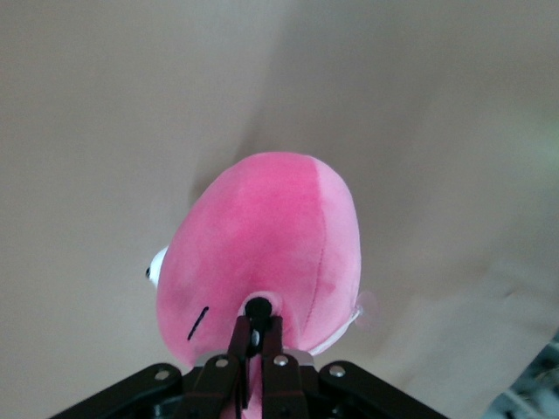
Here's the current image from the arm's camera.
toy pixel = (263, 235)
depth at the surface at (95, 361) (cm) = 66.7
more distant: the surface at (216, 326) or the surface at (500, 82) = surface at (500, 82)
